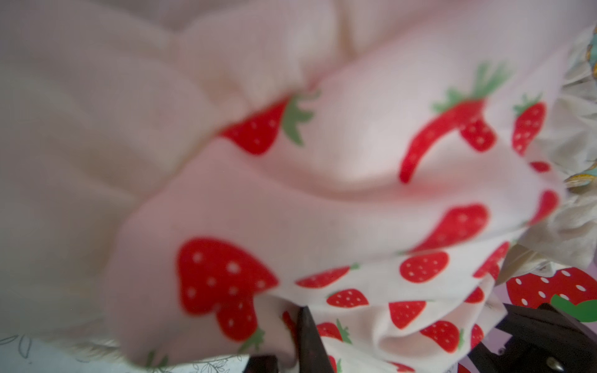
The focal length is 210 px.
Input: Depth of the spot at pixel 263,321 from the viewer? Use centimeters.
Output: 7.4 cm
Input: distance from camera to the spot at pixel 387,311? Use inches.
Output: 4.4 in
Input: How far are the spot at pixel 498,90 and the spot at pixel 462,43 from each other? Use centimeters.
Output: 1.7 cm
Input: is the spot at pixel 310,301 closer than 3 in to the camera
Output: No
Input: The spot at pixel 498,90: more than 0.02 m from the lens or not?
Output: Yes
